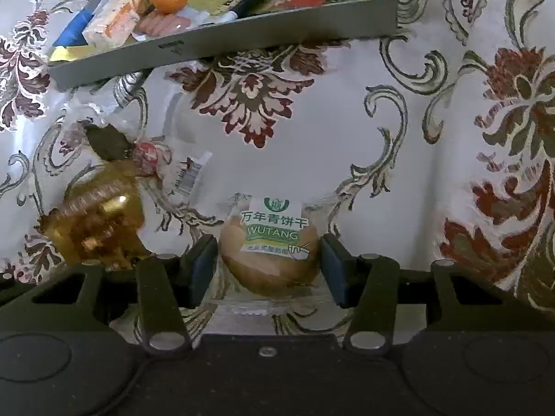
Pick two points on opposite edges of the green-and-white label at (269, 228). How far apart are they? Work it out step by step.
Real size: about 2.4 cm
Endpoints: (246, 228), (302, 228)
Size in pixels = 302 - 246 = 56 px
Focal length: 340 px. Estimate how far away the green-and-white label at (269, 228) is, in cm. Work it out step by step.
Distance from the camera = focal length * real size / size in pixels = 340 * 2.4 / 56 = 14.6 cm
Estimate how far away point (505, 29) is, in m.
0.15
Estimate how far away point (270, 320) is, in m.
0.17
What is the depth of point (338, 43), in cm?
25.0
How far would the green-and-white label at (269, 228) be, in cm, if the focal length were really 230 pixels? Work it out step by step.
Distance from the camera = focal length * real size / size in pixels = 230 * 2.4 / 56 = 9.9 cm
